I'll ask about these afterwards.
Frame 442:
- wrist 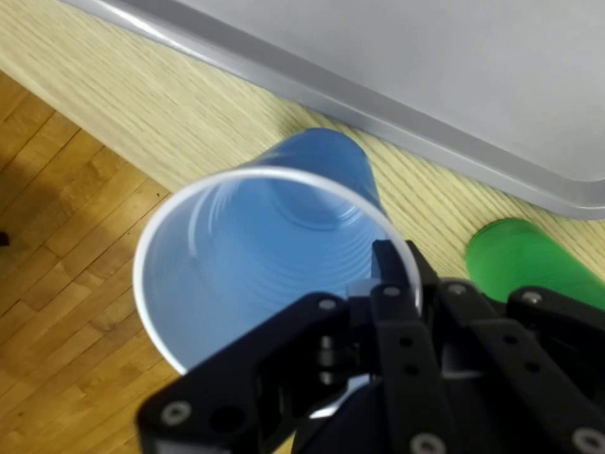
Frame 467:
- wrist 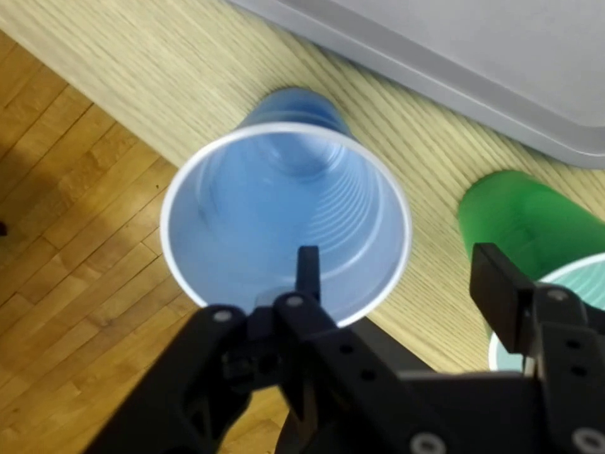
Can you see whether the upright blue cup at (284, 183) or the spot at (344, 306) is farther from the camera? the upright blue cup at (284, 183)
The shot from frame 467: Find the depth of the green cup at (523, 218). 221 mm
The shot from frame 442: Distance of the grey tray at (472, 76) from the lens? 258 mm
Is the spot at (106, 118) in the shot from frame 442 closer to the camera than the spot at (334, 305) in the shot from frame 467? nope
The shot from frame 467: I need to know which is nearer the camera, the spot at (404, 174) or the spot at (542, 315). the spot at (542, 315)
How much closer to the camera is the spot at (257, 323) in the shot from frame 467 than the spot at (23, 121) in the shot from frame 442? 911 mm
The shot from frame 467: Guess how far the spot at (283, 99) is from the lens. 216 mm
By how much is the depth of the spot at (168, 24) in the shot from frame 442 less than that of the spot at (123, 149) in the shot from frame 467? 828 mm
